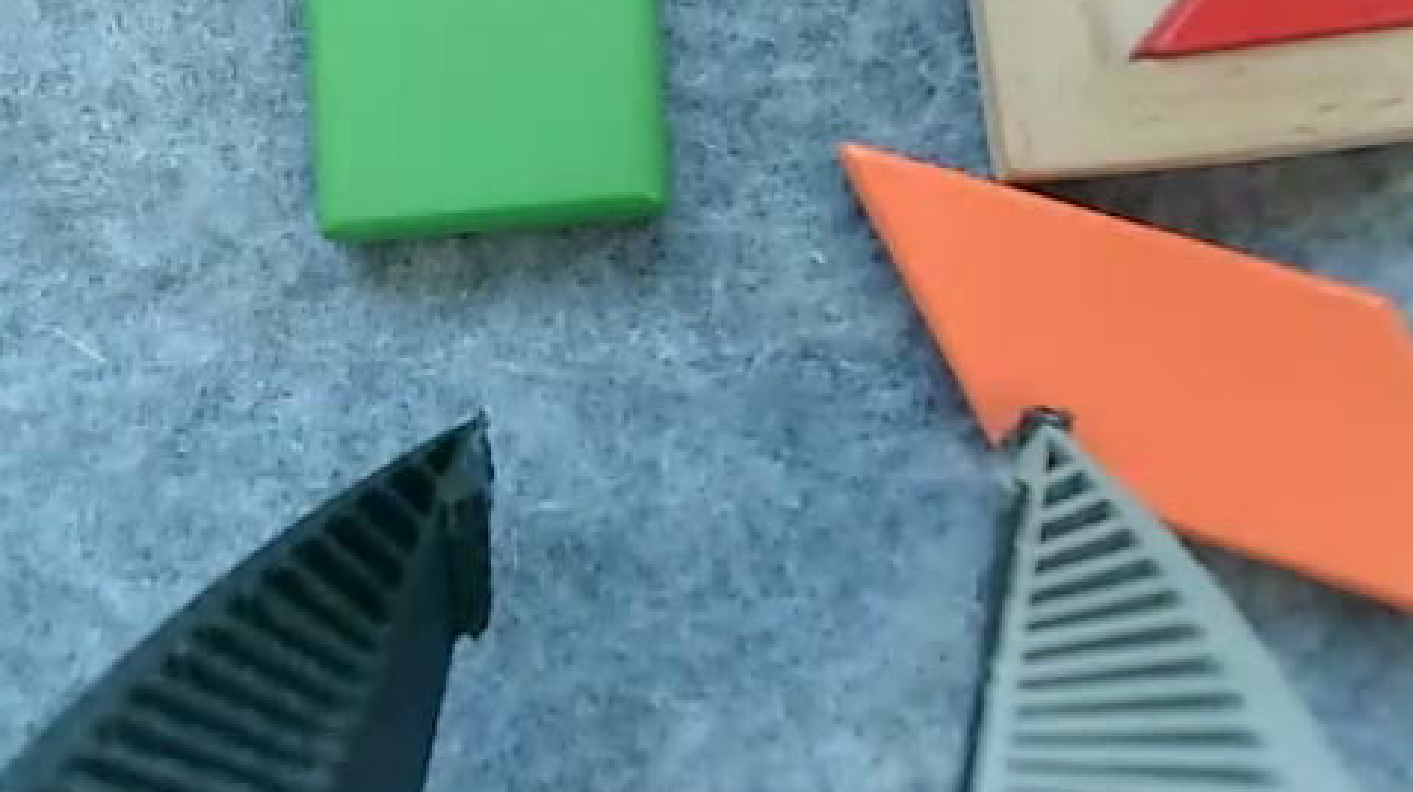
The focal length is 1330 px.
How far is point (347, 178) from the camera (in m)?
0.130
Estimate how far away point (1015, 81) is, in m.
0.122
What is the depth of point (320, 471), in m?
0.137
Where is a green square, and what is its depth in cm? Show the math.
Pixel: (483, 45)
Edge pixels: (309, 64), (662, 35)
Span in the image = sqrt((662 - 309)**2 + (64 - 35)**2) = 354 px
Actual span ~ 3.5 cm
Distance from the camera = focal length * actual span / span in the image = 1330 * 3.5 / 354 = 13.1 cm
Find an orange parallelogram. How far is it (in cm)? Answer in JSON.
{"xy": [1189, 379], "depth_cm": 11.7}
